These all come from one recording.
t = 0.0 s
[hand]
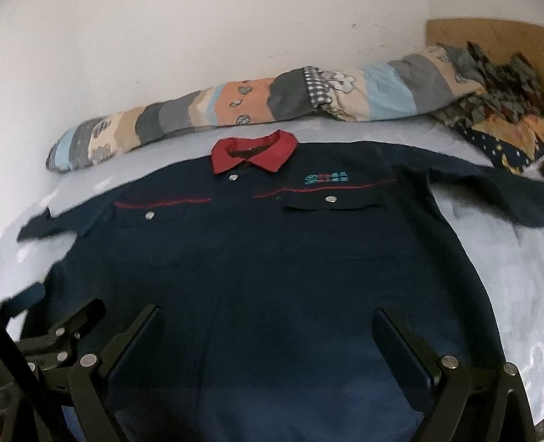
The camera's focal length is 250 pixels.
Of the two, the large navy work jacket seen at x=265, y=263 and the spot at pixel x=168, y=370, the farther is the large navy work jacket seen at x=265, y=263.
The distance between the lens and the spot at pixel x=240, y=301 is 0.216 metres.
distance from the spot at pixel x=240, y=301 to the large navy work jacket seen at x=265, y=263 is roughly 0.050 metres
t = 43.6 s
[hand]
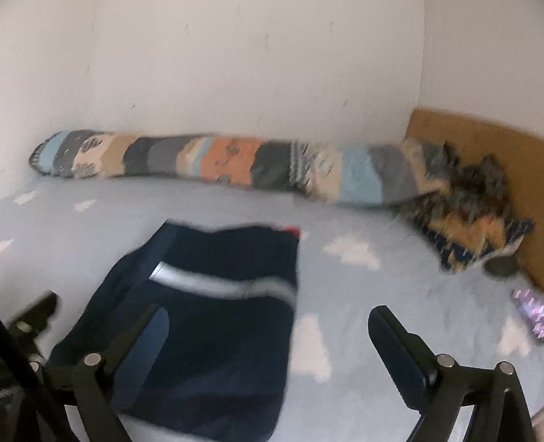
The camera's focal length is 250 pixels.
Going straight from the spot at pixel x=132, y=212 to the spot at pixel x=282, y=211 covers 0.400 metres.
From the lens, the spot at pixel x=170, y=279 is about 0.310 metres away.
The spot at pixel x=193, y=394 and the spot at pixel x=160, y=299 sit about 0.138 metres from each other.
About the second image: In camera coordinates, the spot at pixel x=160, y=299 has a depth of 0.279 metres.
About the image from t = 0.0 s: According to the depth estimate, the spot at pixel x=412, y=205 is 0.274 metres from the camera.
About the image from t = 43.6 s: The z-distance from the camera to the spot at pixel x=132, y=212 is 0.575 metres.
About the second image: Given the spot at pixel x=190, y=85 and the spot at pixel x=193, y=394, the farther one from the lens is the spot at pixel x=190, y=85.
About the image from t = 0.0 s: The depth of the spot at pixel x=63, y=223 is 0.344 metres.
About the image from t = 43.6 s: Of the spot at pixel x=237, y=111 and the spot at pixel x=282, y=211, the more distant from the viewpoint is the spot at pixel x=237, y=111.
